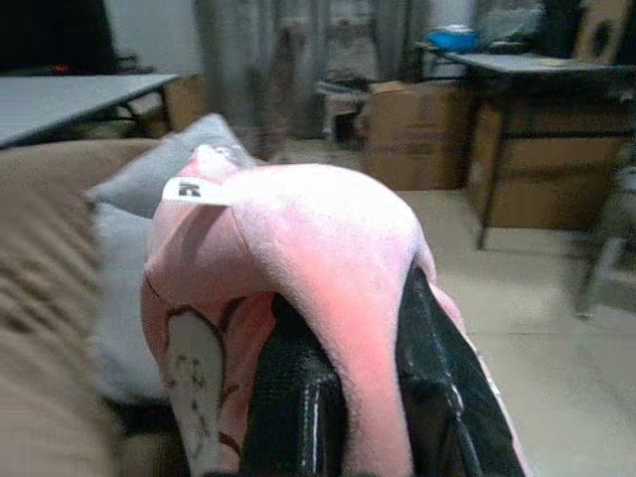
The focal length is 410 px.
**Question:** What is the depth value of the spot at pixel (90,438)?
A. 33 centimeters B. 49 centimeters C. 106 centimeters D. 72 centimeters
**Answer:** B

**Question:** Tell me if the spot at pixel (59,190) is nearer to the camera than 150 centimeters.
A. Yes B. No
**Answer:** A

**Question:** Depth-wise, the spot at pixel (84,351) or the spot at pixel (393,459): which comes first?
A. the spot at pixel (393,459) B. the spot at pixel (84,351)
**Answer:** A

